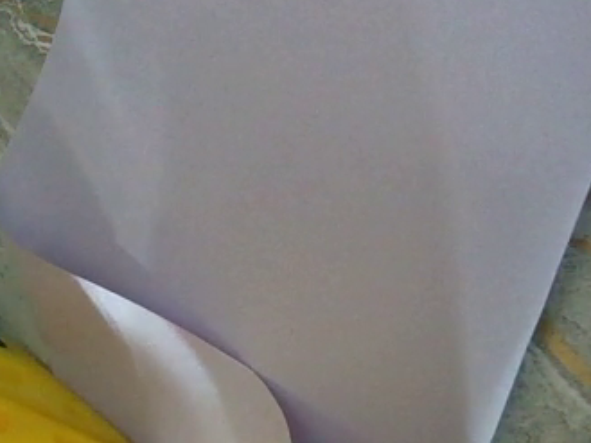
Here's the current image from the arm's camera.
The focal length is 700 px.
<question>Which is nearer in depth, point <223, 149> or point <480, 366>?</question>
<answer>point <480, 366></answer>
<question>is the camera less than 0.03 metres away from point <543, 226>
Reply YES or NO.</question>
<answer>NO</answer>
<question>Quick one: depth of the sheet near <372, 131>?</question>
<answer>about 0.094 metres</answer>
